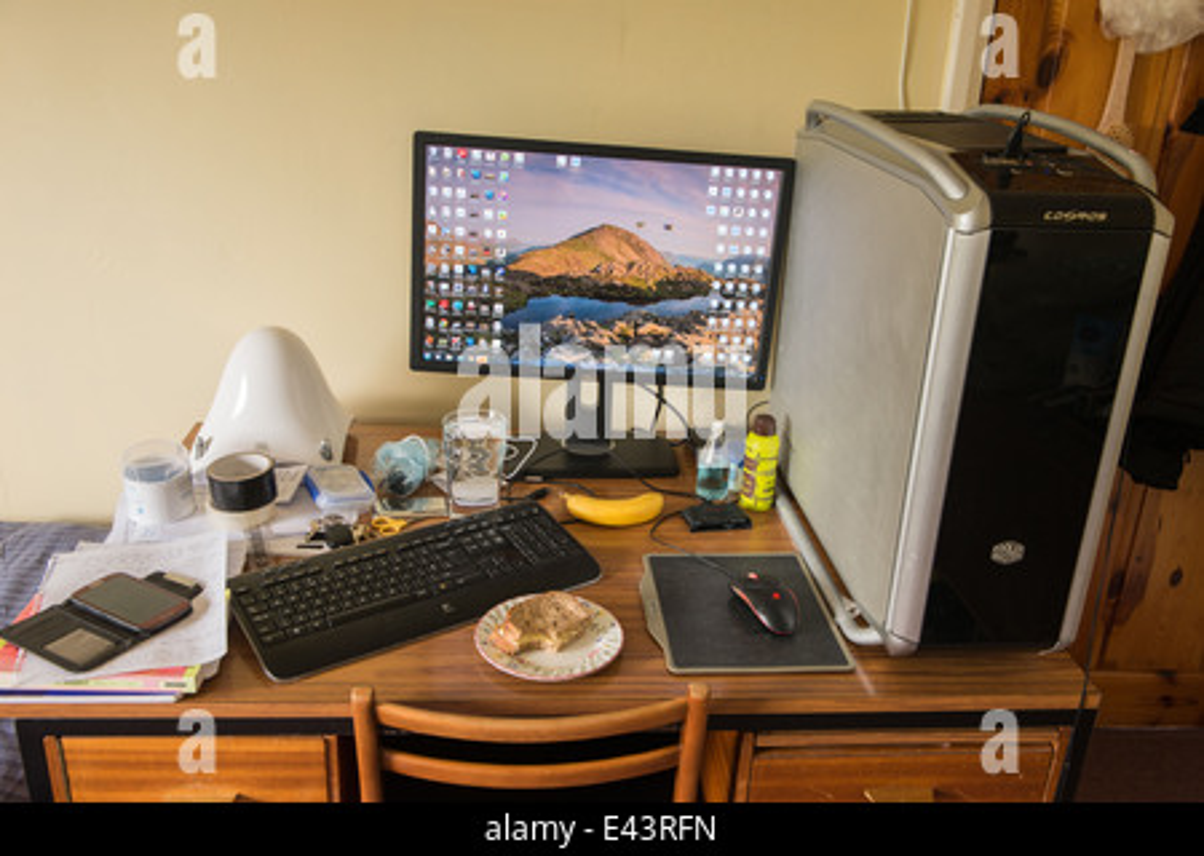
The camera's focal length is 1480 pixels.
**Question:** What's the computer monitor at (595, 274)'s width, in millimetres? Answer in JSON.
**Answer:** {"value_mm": 508}

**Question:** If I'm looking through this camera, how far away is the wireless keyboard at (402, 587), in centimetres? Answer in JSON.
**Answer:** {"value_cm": 179.2}

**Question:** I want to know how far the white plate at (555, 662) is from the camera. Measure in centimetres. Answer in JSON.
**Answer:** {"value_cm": 169.3}

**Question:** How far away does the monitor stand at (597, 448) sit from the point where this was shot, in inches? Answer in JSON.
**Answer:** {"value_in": 85.2}

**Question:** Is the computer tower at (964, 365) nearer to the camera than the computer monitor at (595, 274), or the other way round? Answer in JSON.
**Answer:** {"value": "computer tower"}

